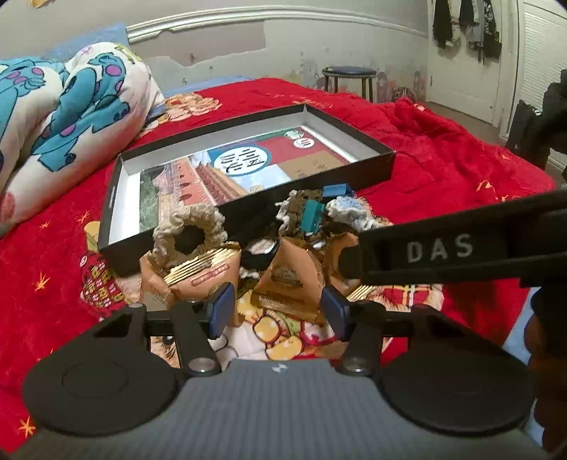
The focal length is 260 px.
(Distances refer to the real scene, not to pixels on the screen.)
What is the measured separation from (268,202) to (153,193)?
170mm

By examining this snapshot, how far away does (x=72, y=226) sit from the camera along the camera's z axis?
278 mm

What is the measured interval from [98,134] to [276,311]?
43.6 centimetres

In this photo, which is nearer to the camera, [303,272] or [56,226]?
[303,272]

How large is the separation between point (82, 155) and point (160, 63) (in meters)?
0.923

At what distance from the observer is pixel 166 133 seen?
490 millimetres

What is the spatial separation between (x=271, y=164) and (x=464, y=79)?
2.890 meters

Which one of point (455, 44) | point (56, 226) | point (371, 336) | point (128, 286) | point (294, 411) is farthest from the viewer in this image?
point (455, 44)

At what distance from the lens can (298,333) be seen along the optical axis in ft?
0.558

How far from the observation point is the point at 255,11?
107.8cm

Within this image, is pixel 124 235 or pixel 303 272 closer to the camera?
pixel 303 272

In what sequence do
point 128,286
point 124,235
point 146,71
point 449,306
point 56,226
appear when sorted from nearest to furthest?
1. point 449,306
2. point 128,286
3. point 124,235
4. point 56,226
5. point 146,71

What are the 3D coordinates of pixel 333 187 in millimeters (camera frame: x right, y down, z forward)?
(48, -34, 234)

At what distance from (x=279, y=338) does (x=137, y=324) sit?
112 millimetres

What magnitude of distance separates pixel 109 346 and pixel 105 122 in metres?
0.471

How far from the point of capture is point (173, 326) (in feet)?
0.265

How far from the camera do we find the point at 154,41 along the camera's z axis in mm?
906

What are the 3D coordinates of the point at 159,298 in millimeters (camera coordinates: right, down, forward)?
(-88, 53, 173)

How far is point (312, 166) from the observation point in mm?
326

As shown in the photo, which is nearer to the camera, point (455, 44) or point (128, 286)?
point (128, 286)

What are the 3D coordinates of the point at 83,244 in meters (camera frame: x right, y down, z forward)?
(-0.234, 0.023, 0.251)

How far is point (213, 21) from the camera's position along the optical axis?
3.282ft

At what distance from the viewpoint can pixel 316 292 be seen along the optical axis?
17.0 cm
